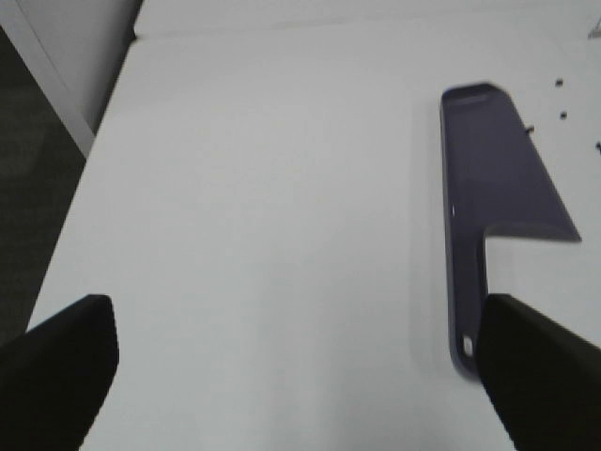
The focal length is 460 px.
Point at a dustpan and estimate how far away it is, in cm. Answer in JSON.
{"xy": [494, 178], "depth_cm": 46.1}
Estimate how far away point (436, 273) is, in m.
0.41
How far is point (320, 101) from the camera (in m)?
0.55
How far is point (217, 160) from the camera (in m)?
0.51
